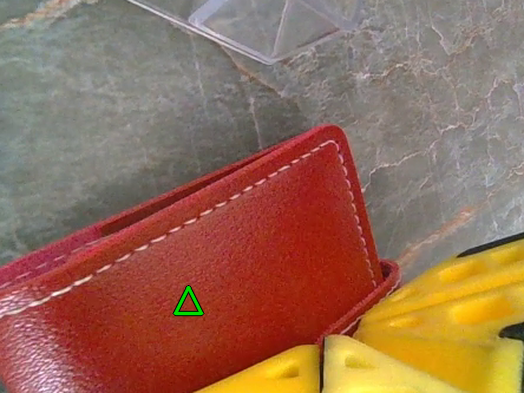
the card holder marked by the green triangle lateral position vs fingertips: left: 24 millimeters
